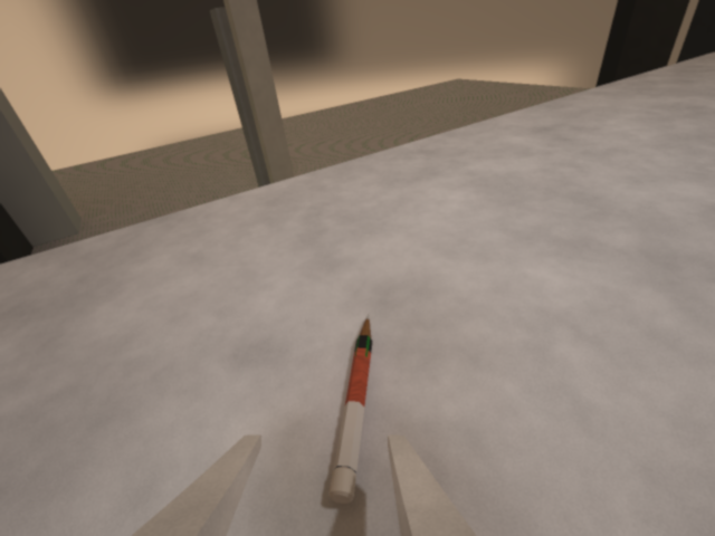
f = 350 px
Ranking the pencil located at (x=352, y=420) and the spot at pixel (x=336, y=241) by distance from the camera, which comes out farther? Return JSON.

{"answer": "spot at pixel (x=336, y=241)"}

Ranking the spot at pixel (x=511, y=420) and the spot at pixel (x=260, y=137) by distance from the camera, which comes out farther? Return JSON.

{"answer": "spot at pixel (x=260, y=137)"}

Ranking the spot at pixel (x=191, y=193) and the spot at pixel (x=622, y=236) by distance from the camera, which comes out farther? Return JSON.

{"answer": "spot at pixel (x=191, y=193)"}

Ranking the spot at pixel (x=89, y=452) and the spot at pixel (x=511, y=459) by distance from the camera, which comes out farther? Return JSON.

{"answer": "spot at pixel (x=89, y=452)"}

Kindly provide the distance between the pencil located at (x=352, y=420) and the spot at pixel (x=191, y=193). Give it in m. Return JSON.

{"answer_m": 2.778}

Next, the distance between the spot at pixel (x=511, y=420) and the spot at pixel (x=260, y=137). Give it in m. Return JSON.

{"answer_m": 1.958}

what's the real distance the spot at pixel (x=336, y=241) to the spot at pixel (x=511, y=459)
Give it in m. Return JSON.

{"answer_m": 0.204}

